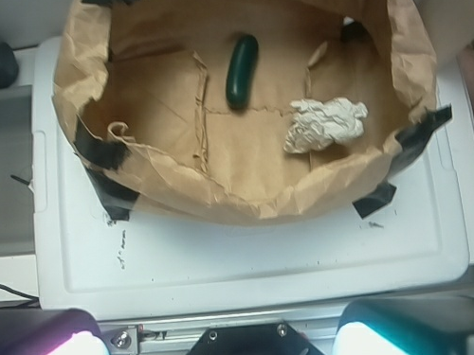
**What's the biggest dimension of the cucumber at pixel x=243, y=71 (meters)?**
About 0.073 m.

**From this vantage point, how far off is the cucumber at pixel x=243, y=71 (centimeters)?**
Looks like 28.5 cm.

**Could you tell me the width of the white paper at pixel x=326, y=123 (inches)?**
That'd be about 1.4 in.

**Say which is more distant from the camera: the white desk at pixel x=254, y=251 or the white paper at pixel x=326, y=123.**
The white desk, it's more distant.

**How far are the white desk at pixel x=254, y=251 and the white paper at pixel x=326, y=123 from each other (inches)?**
They're about 4.8 in apart.

